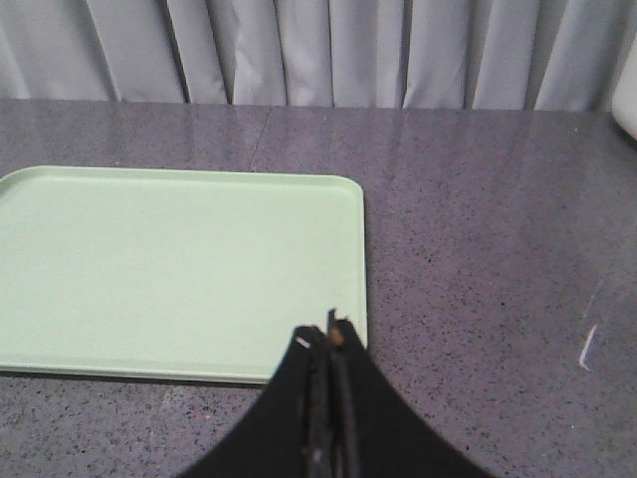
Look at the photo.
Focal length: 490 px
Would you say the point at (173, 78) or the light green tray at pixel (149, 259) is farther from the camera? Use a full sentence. Checking the point at (173, 78) against the light green tray at pixel (149, 259), the farther from the camera turns out to be the point at (173, 78).
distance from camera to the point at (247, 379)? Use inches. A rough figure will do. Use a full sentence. The depth of the point at (247, 379) is 13 in.
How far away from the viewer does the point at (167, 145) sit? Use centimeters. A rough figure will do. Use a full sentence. The point at (167, 145) sits 62 cm from the camera.
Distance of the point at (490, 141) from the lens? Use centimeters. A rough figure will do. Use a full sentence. The camera is separated from the point at (490, 141) by 63 cm.
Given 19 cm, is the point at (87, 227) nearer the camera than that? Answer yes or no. no
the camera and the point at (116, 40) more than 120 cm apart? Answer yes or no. no
